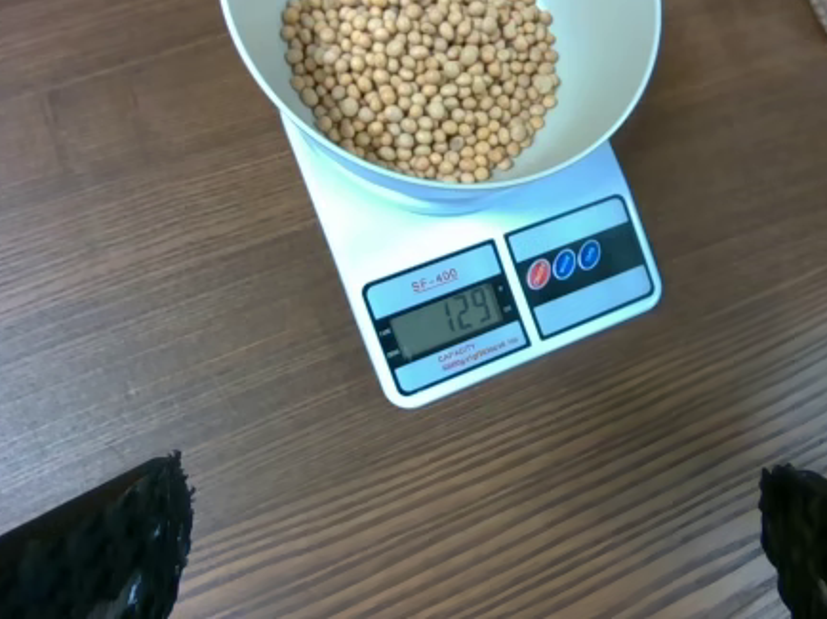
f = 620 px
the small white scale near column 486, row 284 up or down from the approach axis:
down
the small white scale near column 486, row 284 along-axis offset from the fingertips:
19.6 cm
